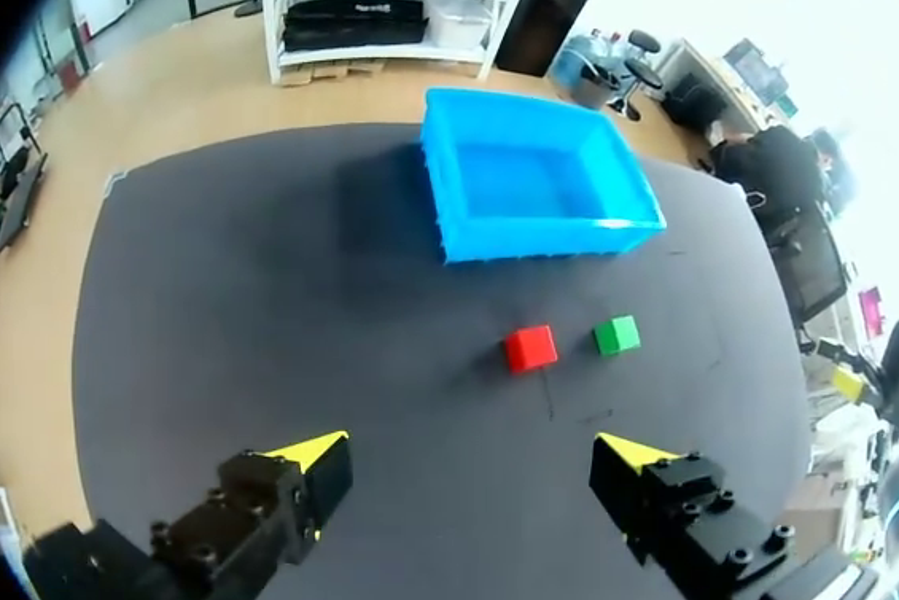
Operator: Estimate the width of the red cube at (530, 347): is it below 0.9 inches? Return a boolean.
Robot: false
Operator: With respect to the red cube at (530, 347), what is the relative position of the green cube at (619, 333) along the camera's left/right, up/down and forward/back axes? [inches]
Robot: 3.5 inches to the right, 0.3 inches up, 1.1 inches forward
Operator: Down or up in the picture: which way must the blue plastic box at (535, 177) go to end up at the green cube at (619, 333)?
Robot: down
